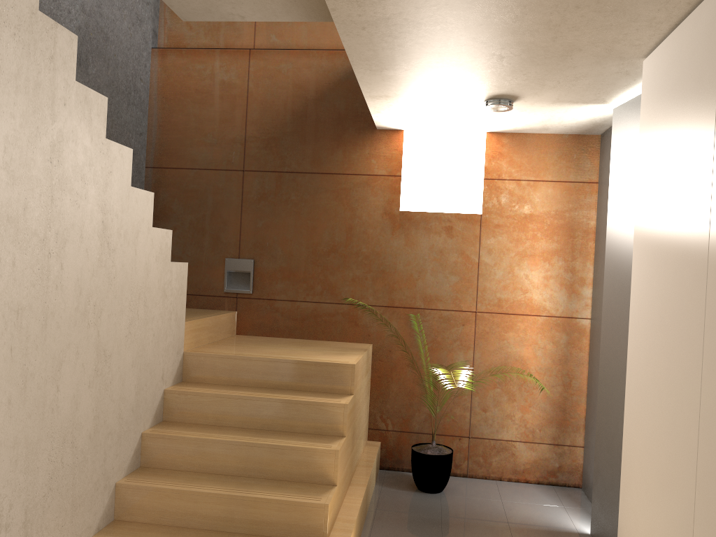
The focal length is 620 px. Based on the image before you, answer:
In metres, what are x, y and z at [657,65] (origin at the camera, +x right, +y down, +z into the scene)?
(1.29, -0.87, 2.66)

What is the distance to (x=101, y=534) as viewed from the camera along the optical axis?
2845 millimetres

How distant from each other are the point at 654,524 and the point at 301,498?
1.52m

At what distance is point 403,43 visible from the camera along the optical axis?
283cm

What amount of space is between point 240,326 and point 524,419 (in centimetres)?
221

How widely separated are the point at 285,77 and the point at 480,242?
1920mm

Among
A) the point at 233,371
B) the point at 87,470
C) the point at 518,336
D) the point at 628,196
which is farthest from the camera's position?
the point at 518,336

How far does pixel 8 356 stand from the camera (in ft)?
7.19

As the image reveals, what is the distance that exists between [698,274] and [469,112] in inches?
85.8

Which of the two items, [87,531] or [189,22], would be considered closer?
[87,531]

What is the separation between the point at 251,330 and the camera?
4727mm

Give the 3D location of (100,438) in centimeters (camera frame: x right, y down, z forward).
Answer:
(-118, 78, 284)

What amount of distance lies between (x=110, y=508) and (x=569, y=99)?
3.27 m

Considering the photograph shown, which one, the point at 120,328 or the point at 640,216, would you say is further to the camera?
the point at 120,328

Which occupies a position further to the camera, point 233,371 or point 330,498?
point 233,371

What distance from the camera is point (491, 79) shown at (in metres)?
3.29

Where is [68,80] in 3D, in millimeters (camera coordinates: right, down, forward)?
(-1147, -748, 2461)

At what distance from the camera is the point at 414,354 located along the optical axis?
458 cm

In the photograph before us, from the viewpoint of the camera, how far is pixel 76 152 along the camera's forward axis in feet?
8.33

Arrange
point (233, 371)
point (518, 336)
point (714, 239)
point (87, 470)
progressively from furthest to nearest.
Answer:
1. point (518, 336)
2. point (233, 371)
3. point (87, 470)
4. point (714, 239)

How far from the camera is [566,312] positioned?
4443mm

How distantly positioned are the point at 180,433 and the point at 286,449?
0.59 metres

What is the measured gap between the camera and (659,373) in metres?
2.45
